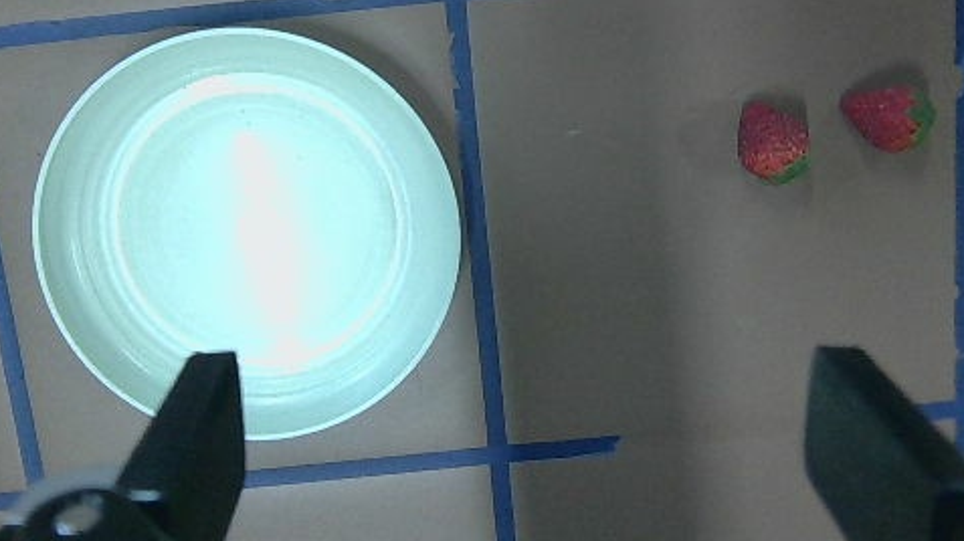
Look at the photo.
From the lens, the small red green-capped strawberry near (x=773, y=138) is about 43.1 cm away.
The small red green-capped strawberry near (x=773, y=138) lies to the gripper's right.
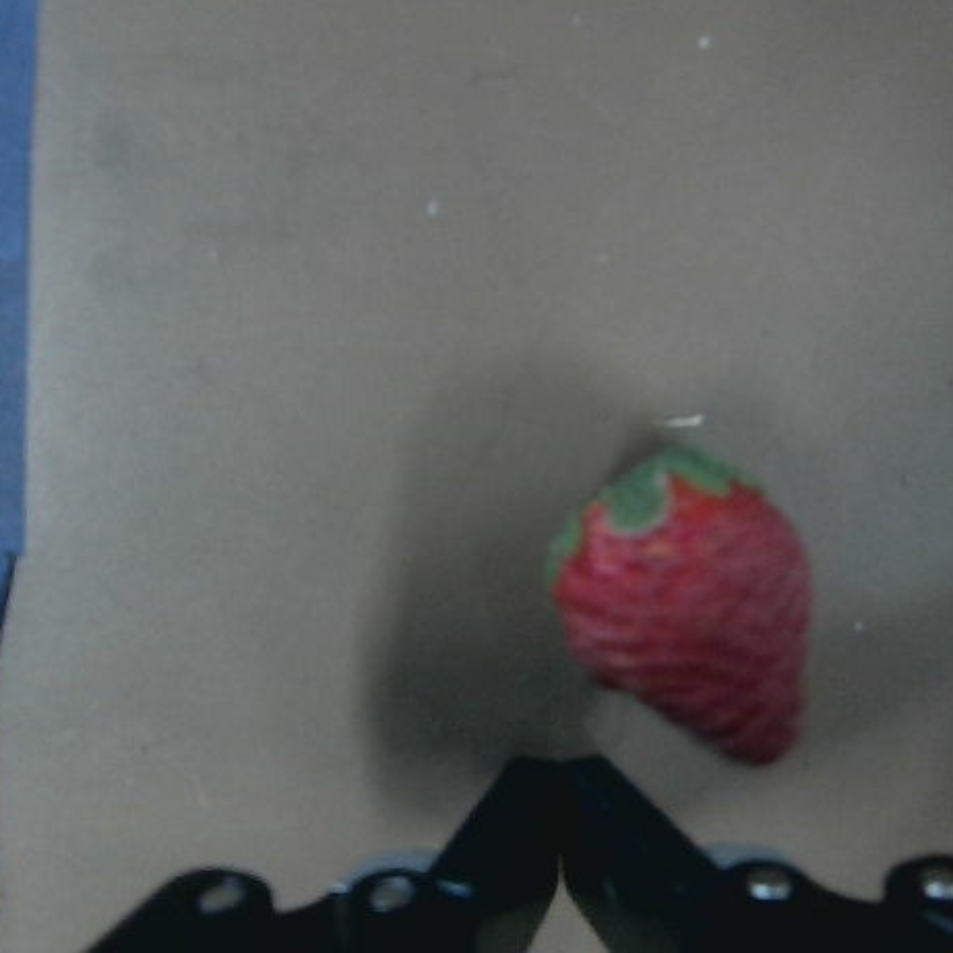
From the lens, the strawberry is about 12.5 cm away.
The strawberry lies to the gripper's right.
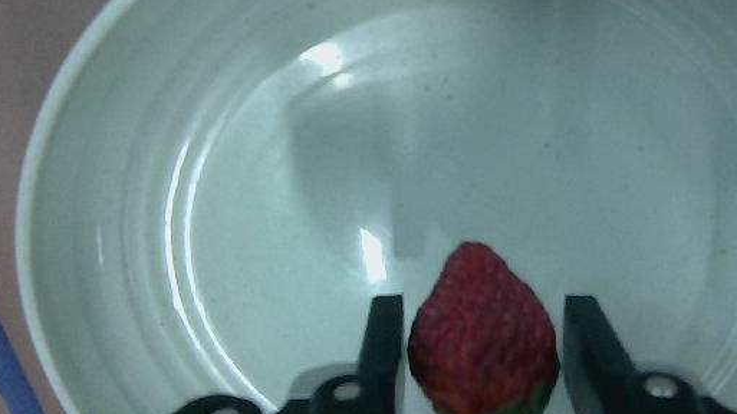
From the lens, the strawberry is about 13.3 cm away.
